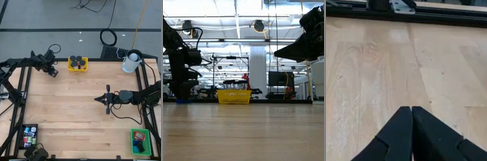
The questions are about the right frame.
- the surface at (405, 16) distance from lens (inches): 23.3
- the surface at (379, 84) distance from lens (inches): 14.6
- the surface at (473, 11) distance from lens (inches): 26.5
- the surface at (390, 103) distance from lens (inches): 13.2
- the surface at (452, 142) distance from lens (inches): 2.9
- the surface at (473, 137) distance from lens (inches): 12.0
